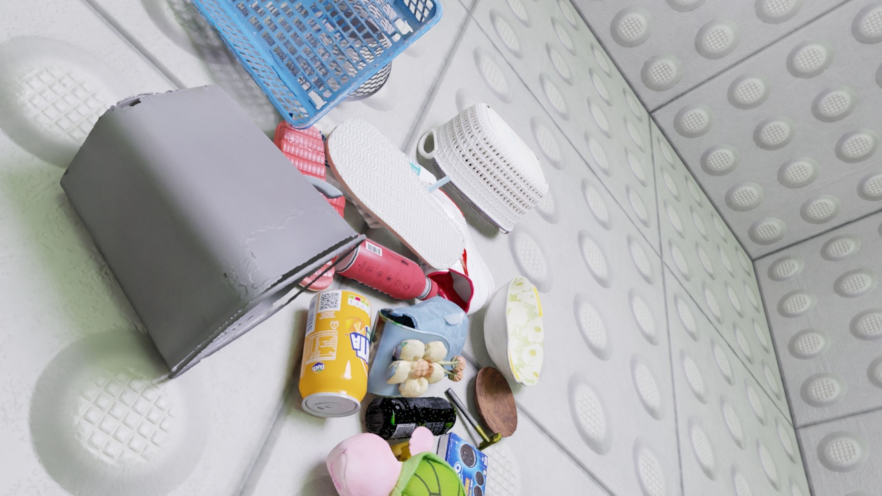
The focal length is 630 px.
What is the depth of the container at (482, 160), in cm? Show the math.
Edge pixels: (424, 132), (517, 224)
Actual size parallel to the image plane ~ 25.1 cm
Apparent size = sqrt((517 - 424)**2 + (224 - 132)**2) = 131 px
Distance = focal length * actual size / apparent size = 630 * 25.1 / 131 = 120.7 cm
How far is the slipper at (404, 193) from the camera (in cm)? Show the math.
Edge pixels: (332, 130), (460, 259)
Actual size parallel to the image plane ~ 27.4 cm
Apparent size = sqrt((460 - 332)**2 + (259 - 130)**2) = 182 px
Distance = focal length * actual size / apparent size = 630 * 27.4 / 182 = 94.8 cm
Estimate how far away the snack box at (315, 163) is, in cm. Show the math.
Edge pixels: (281, 128), (350, 200)
Actual size parallel to the image plane ~ 15.0 cm
Apparent size = sqrt((350 - 281)**2 + (200 - 128)**2) = 100 px
Distance = focal length * actual size / apparent size = 630 * 15.0 / 100 = 94.5 cm
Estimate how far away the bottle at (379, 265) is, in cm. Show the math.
Edge pixels: (347, 255), (437, 294)
Actual size parallel to the image plane ~ 14.4 cm
Apparent size = sqrt((437 - 347)**2 + (294 - 255)**2) = 98 px
Distance = focal length * actual size / apparent size = 630 * 14.4 / 98 = 92.6 cm
